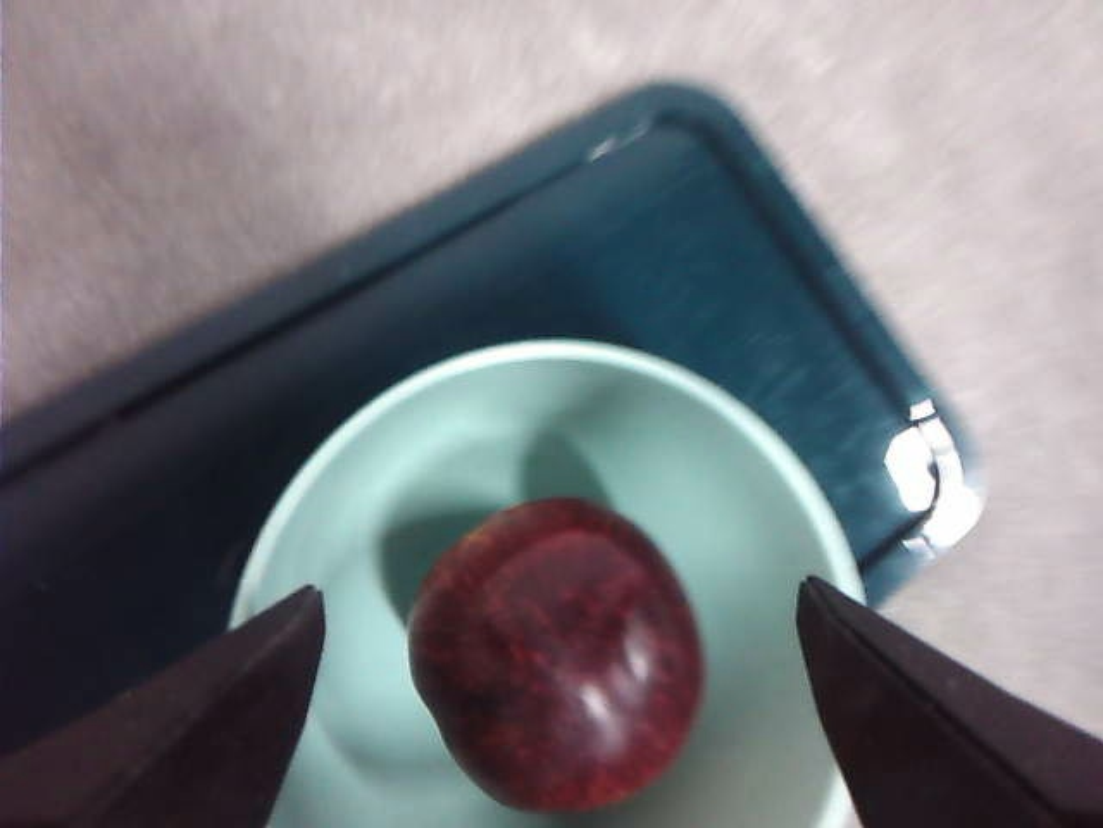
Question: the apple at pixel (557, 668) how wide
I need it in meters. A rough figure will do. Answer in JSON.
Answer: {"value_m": 0.06}

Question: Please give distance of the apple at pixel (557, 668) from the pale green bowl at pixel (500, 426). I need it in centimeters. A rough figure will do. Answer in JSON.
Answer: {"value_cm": 7}

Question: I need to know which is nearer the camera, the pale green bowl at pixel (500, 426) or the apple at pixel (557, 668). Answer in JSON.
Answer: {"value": "apple"}

